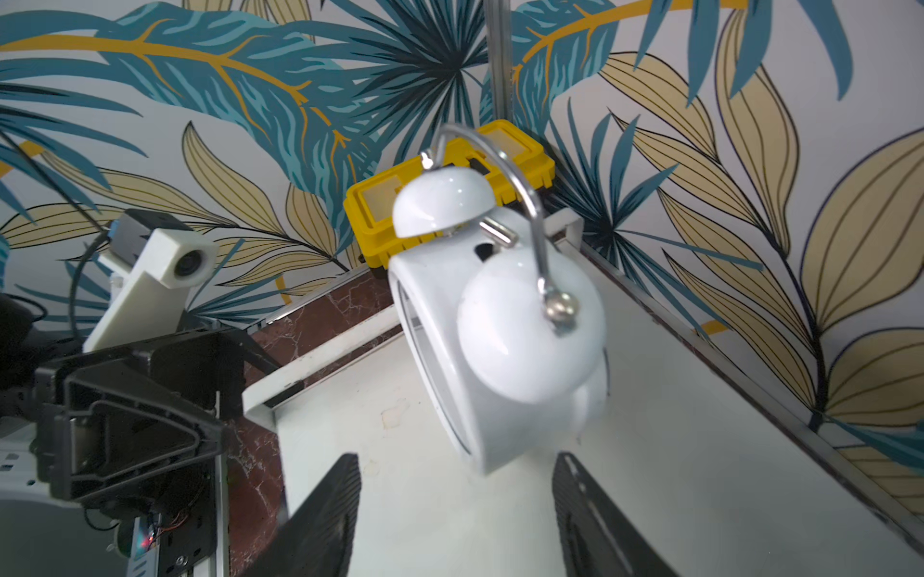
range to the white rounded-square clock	9 cm
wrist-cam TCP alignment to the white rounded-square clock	right by 0 cm and up by 4 cm
